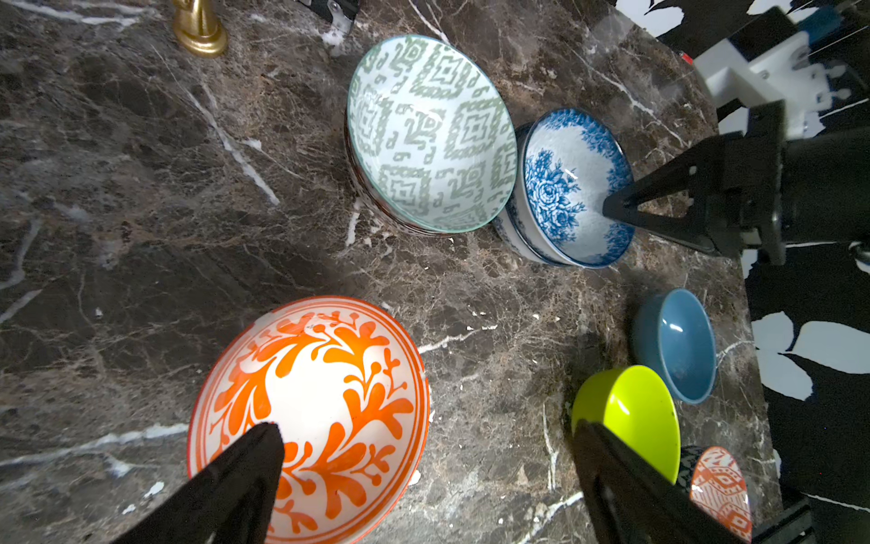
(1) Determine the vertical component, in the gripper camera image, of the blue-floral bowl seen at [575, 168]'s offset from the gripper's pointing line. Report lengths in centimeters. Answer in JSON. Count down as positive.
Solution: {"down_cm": -3.6}
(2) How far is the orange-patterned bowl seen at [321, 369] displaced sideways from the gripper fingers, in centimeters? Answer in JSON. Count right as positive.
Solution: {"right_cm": -6.7}
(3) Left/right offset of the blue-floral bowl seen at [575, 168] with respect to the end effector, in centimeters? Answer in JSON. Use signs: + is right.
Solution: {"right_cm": 13.2}
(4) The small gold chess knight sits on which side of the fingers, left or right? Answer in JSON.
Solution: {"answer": "left"}
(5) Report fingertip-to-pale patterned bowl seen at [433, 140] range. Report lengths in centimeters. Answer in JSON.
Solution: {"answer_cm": 19.8}
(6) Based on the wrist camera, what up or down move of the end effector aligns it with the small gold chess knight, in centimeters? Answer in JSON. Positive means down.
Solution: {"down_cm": -12.3}
